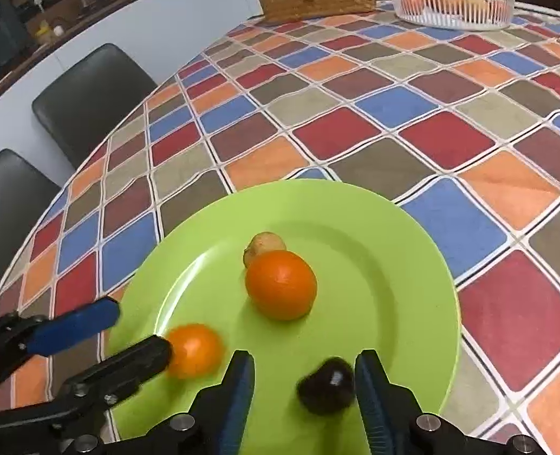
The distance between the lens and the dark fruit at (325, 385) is 13.7 cm.
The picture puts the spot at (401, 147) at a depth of 26.8 cm.
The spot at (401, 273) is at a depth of 17.5 cm.
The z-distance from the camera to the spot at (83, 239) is 33.8 cm.
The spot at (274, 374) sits 17.1 cm from the camera.
